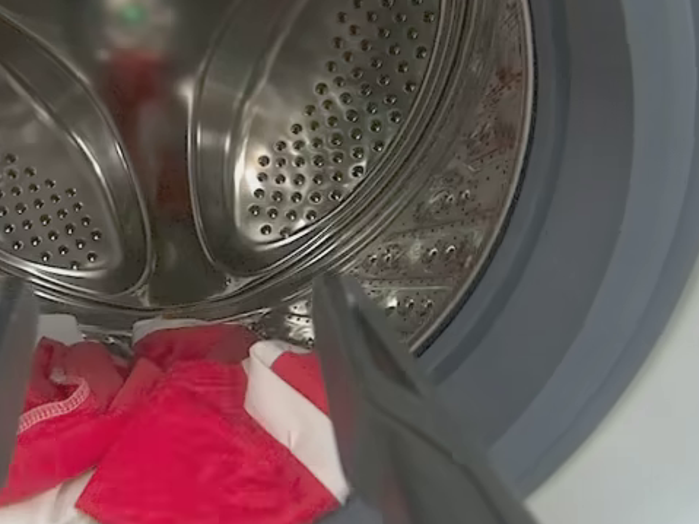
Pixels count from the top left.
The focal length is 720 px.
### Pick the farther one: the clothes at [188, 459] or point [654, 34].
clothes at [188, 459]

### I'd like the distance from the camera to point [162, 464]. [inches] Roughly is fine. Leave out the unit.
11

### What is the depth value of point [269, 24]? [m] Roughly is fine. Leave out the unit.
0.47

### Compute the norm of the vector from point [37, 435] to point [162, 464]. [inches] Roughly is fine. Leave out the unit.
2

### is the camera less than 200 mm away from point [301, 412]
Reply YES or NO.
NO

